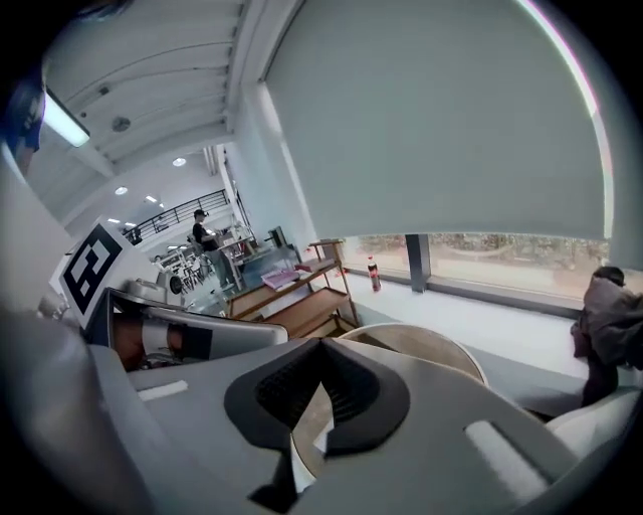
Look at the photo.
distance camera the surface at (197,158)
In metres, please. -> I'd say 3.682 metres.
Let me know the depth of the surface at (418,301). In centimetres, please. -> The camera is 73.4 centimetres from the surface at (418,301).
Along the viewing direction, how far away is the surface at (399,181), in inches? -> The depth is 23.6 inches.
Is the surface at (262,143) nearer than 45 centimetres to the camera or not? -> No
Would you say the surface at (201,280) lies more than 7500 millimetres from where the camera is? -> No
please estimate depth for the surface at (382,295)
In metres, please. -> It's roughly 0.907 metres from the lens.
